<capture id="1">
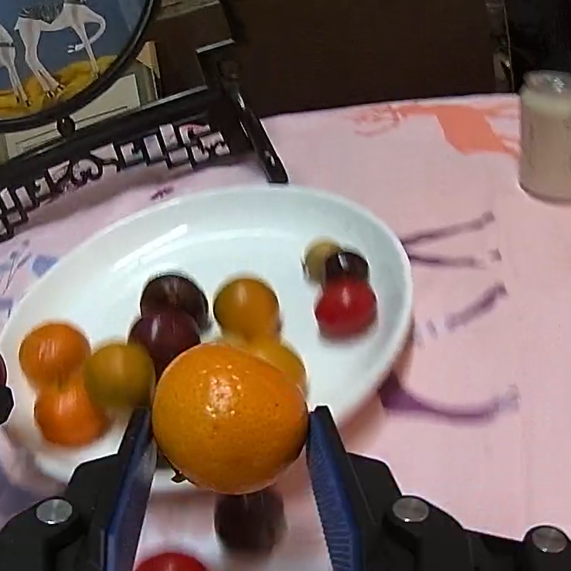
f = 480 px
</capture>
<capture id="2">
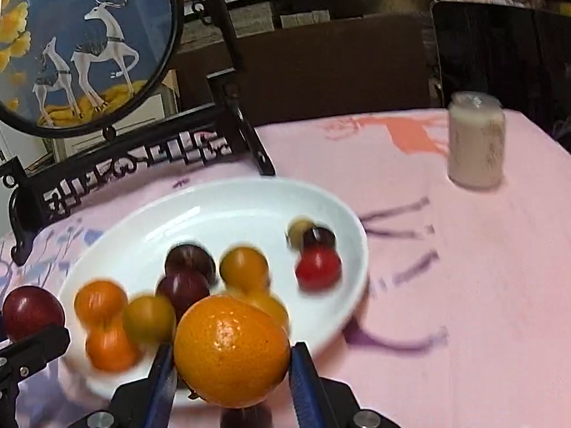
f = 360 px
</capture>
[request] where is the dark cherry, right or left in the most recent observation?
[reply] Left
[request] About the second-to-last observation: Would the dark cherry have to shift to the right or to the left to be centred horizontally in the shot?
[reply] Right
